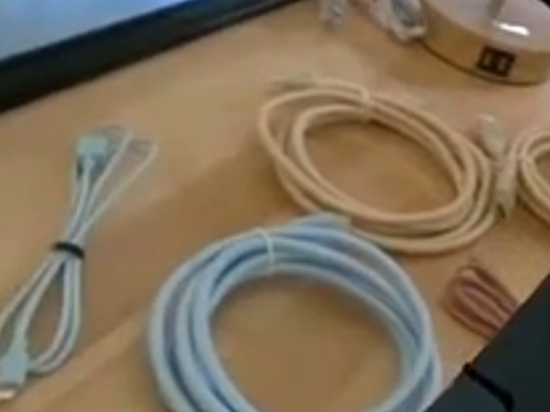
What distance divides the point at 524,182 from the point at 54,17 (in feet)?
6.231

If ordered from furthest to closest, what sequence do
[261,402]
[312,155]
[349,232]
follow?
[312,155], [349,232], [261,402]

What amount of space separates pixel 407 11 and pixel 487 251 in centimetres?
26.4

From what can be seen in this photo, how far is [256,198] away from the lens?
0.504 m

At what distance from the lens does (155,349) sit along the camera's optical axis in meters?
0.389

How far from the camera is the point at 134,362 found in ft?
1.313

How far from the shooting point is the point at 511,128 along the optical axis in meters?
0.630

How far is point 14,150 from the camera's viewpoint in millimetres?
490

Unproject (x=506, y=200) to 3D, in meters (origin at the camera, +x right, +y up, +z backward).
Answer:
(0.147, 0.003, -0.537)

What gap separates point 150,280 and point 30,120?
0.432 feet

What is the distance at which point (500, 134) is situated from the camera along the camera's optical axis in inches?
23.70

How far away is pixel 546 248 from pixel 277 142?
179 millimetres

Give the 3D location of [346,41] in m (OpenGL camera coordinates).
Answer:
(0.056, 0.129, -0.676)

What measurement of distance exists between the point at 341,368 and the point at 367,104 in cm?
22.3

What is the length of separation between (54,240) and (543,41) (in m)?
0.432

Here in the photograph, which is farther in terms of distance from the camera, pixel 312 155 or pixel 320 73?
pixel 320 73

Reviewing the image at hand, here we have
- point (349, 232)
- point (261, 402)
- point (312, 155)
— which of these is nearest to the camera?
point (261, 402)

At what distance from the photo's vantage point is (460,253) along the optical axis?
0.504 m

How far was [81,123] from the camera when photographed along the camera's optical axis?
1.707 ft

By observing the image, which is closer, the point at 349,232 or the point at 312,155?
the point at 349,232

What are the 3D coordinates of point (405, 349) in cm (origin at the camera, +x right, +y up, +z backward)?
(6.4, -7.0, -42.5)

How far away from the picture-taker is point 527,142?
0.593 meters

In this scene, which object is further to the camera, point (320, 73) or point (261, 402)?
point (320, 73)
